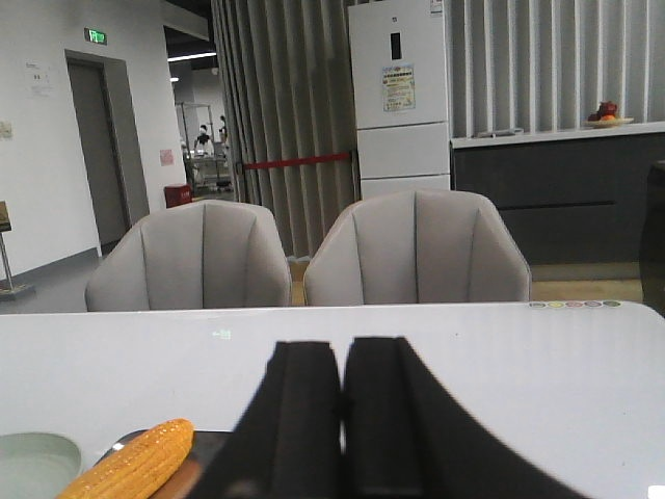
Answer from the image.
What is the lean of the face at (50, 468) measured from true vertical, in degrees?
81°
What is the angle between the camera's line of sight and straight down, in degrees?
77°
